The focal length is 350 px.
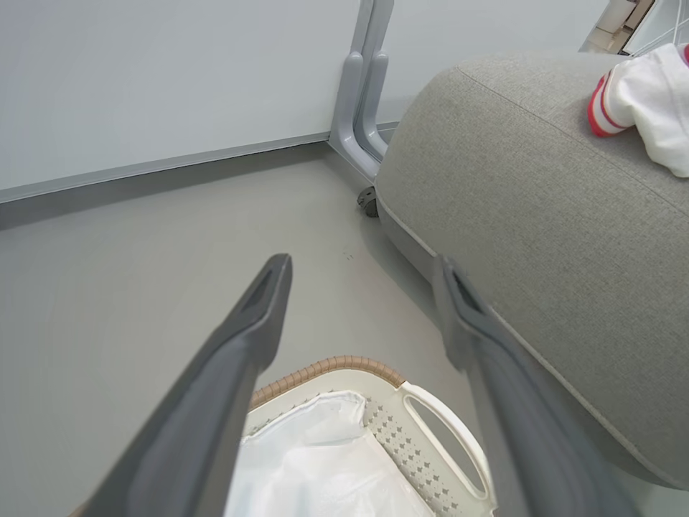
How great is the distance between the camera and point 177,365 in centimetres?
42.8

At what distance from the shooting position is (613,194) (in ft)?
1.050

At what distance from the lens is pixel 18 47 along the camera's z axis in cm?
35.0

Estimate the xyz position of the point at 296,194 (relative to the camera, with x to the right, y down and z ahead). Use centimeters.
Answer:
(-9.0, -12.4, 67.9)

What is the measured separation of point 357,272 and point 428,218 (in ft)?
0.556

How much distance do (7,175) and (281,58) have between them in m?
0.406

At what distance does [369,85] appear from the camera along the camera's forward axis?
68.6 centimetres

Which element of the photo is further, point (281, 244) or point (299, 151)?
point (299, 151)

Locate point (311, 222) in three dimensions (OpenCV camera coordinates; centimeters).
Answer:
(-5.9, -6.7, 64.2)

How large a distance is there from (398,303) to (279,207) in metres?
0.277

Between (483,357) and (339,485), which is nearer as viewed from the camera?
(483,357)

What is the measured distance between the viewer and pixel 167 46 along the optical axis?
0.438 m

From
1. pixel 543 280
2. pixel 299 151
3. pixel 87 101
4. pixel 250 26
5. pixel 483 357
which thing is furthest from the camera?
pixel 299 151

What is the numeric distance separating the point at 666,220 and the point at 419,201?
0.859 feet

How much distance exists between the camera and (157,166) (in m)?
0.548

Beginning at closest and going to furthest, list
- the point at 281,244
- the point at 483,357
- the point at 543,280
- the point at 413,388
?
the point at 483,357, the point at 413,388, the point at 543,280, the point at 281,244

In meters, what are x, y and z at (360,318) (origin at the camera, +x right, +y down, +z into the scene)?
(0.026, 0.090, 0.535)

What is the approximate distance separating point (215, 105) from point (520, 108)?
1.409 ft

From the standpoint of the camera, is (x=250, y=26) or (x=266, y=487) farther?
(x=250, y=26)

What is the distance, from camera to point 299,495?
332 mm

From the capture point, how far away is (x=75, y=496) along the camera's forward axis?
1.080ft

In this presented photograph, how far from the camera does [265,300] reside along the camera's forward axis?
0.089 m

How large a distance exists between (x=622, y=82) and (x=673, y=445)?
14.08 inches
